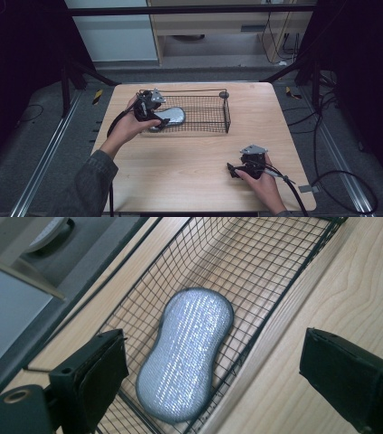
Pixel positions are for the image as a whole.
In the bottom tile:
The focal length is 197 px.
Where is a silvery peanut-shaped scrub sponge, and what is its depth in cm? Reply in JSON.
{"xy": [188, 354], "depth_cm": 24.3}
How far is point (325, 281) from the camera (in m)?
0.244
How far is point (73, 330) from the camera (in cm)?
35.6
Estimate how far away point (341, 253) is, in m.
0.250
